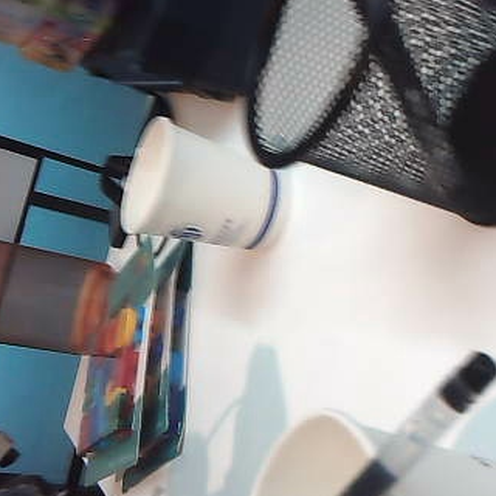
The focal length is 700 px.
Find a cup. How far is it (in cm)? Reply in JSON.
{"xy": [192, 189], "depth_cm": 39.8}
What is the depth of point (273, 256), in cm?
44.4
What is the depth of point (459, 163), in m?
0.248
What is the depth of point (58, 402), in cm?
281.3
